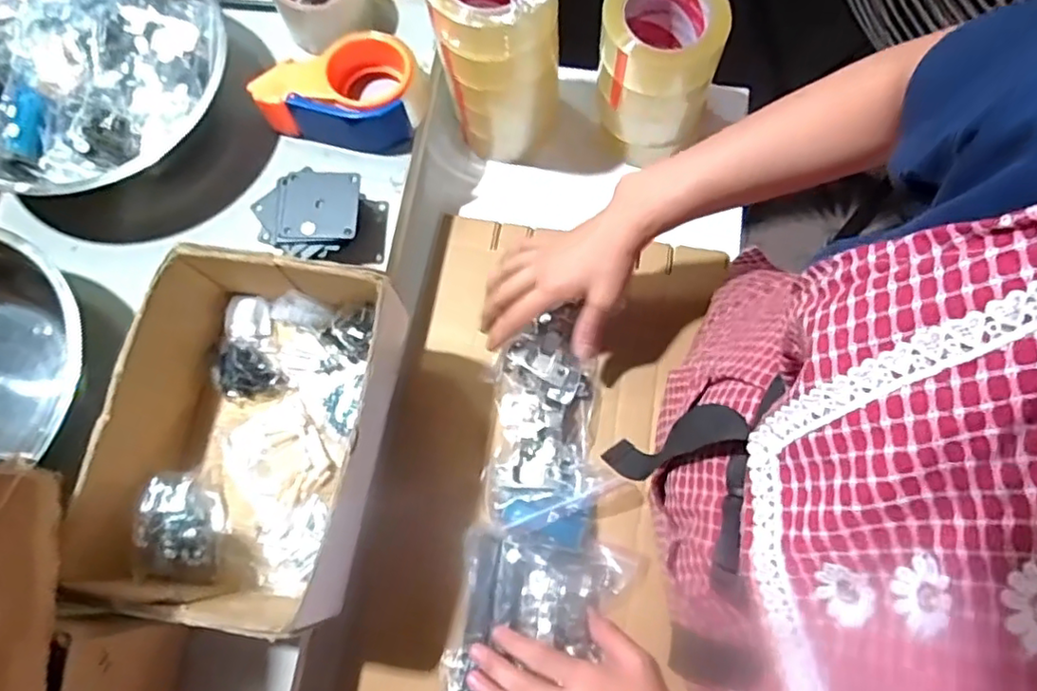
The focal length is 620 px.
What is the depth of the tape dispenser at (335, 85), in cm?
58.1
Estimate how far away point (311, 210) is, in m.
0.527
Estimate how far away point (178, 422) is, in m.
0.427
